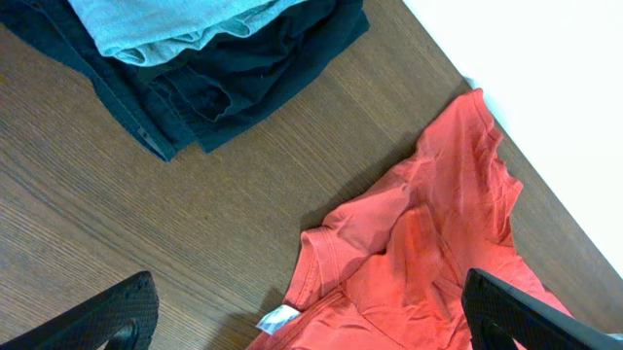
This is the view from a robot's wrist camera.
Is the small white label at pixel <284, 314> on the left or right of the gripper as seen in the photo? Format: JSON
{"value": "left"}
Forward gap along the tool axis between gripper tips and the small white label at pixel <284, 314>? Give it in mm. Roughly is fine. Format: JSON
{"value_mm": 154}
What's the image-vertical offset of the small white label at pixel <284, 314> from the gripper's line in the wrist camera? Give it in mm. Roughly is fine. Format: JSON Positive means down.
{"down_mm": 195}
